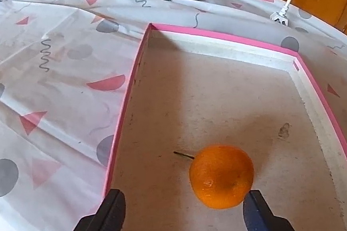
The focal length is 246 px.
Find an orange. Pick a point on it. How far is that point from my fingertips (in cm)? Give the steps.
Where the fingertips would meet: pixel (183, 193), depth ≈ 13.1 cm
Orange: pixel (221, 176), depth ≈ 13.9 cm
Ahead = object depth - fingertip depth = 13.9 - 13.1 = 0.8 cm
Right of the fingertips ≈ 2.2 cm
Down from the fingertips ≈ -0.7 cm
Distance = √(ahead² + right² + down²) = √(0.8² + 2.2² + (-0.7)²) = 2.4 cm
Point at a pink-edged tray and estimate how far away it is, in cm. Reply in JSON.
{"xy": [332, 126], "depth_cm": 20.3}
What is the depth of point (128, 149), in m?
0.18
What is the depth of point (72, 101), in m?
0.20
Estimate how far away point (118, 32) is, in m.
0.29
